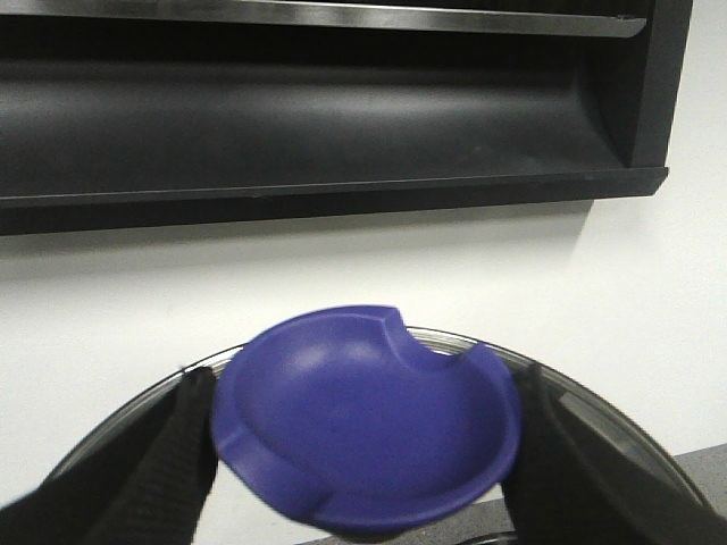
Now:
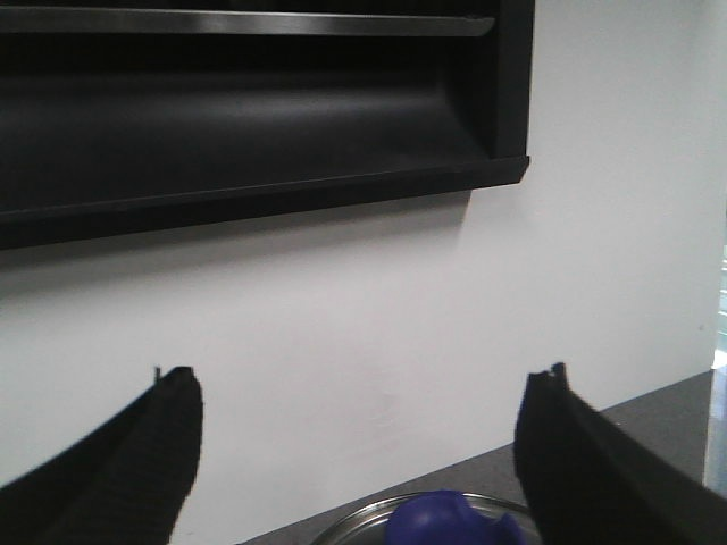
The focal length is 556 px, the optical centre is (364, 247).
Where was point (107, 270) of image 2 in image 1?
[231, 253]
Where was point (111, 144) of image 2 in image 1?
[250, 133]
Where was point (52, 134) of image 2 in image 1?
[198, 120]
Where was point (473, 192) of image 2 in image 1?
[596, 201]
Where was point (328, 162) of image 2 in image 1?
[454, 162]
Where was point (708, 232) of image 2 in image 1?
out of view
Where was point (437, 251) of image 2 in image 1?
[552, 261]
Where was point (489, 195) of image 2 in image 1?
[612, 206]
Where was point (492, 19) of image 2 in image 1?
[644, 20]
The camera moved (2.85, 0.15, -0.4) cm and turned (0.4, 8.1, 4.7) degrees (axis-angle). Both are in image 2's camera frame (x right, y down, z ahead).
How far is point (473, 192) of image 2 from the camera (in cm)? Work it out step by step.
Match in image 1: (596, 201)
Lens distortion: small
Corrected for the turn = (596, 201) rotated by (-0.4, -8.1, -4.7) degrees = (504, 192)
Shift in x = 504 − 473 = 31 px
Pixels from centre = 504 − 364 = 140 px
Depth = (focal length × move right − pixels from centre × move ahead) ÷ shift = (556 × 2.85 − 140 × (-0.4)) ÷ 31 = (1584.6 − (-56)) ÷ 31 = 1640.6 ÷ 31 = 52.9 cm
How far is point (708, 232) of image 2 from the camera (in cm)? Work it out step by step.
Match in image 1: out of view, so can't triangulate
Depth ≈ 68.4 cm
